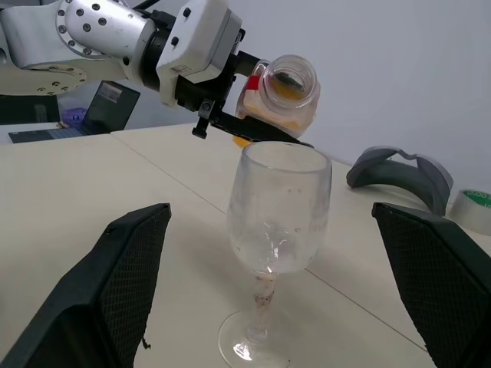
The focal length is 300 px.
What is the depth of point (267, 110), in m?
0.216
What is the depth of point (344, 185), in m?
0.597
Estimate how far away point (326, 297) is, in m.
0.322
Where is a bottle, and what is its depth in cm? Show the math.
Location: (280, 95)
Opposite edges: (247, 79), (317, 103)
Apparent span = sqrt((317 - 247)^2 + (103 - 79)^2) = 74 px
Physical span ≈ 5.2 cm
Distance = focal length * physical span / apparent span = 300 * 5.2 / 74 = 21.1 cm
